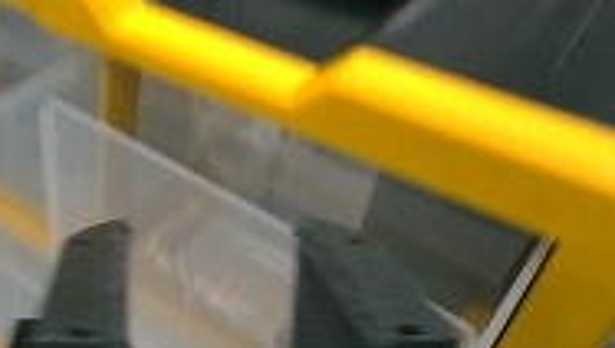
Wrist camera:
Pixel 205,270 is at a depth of 17.6 cm.
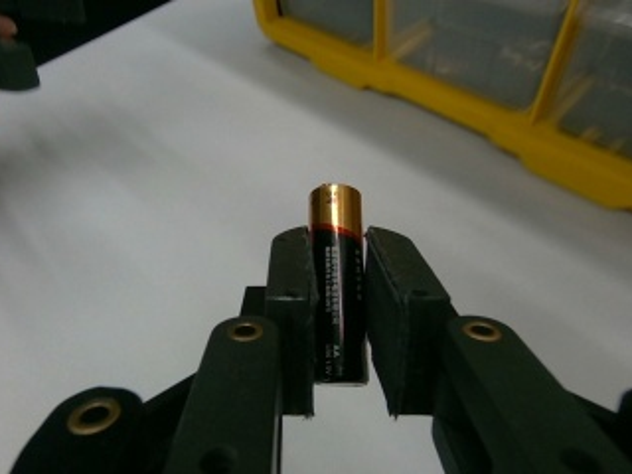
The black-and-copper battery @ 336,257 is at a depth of 10.2 cm.
